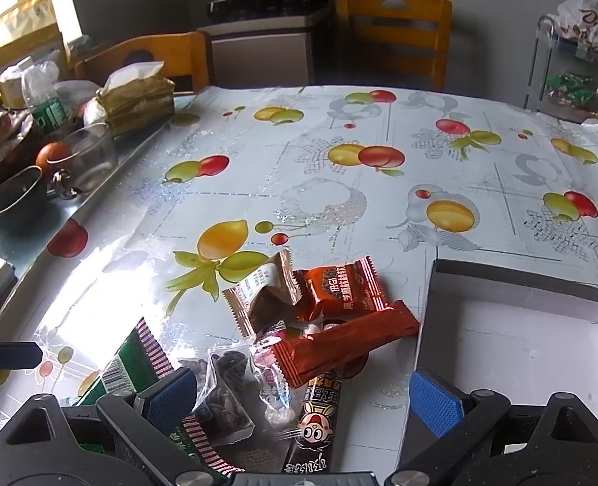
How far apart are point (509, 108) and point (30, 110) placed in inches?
37.42

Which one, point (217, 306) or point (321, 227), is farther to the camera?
point (321, 227)

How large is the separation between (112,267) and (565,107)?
152.3 cm

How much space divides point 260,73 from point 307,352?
3.846 ft

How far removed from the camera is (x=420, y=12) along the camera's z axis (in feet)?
3.65

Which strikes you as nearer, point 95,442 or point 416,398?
point 95,442

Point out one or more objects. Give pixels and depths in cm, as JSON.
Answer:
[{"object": "white box", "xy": [517, 355], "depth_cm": 24.7}]

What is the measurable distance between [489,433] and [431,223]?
330mm

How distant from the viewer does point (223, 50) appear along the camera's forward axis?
1149mm

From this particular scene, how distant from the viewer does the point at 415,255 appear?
342mm

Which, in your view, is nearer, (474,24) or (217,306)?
(217,306)

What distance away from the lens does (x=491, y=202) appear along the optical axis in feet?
1.28

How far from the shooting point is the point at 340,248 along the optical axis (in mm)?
359

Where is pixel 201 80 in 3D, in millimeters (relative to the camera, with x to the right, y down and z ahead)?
(-215, -364, 738)

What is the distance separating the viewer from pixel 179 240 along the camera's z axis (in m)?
0.39

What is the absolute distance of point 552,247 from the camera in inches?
13.00

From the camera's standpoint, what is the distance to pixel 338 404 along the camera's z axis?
0.23 m

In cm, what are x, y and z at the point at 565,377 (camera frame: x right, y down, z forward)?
(21.8, 10.2, 22.4)
